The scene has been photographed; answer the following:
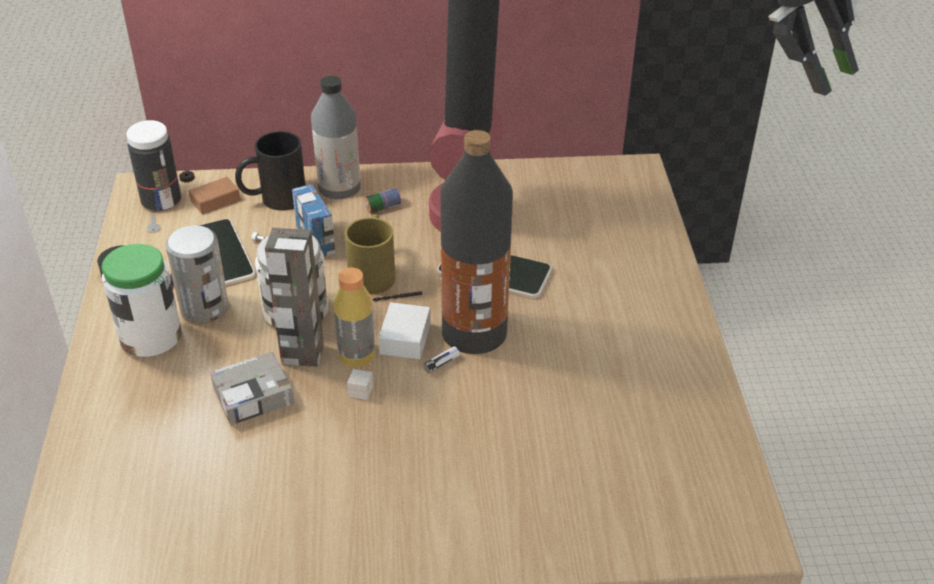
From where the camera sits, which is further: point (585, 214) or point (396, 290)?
point (585, 214)

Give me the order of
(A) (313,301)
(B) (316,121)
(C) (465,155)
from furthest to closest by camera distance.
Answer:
1. (B) (316,121)
2. (A) (313,301)
3. (C) (465,155)

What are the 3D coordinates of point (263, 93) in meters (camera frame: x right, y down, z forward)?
(-0.368, -0.359, 2.048)

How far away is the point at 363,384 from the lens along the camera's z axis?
1415 mm

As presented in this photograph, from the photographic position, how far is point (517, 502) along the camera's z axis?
4.301 ft

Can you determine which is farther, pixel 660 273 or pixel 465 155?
pixel 660 273

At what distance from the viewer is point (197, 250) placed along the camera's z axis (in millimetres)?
1456

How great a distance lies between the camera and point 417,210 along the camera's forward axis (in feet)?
5.65

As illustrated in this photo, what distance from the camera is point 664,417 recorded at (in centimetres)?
141.1

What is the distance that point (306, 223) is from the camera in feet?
5.32

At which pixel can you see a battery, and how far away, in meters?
(441,360), 1.465 meters

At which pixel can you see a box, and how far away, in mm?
(404, 331), 1478 mm

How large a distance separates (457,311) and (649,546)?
384 mm

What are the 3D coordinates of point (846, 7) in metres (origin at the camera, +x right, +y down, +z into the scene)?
(0.455, -0.341, 1.361)

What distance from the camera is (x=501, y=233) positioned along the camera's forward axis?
1.37m

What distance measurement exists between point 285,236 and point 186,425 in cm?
26.5

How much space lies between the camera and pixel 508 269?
1.43m

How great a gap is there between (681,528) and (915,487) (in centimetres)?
135.0

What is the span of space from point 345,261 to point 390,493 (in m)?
0.42
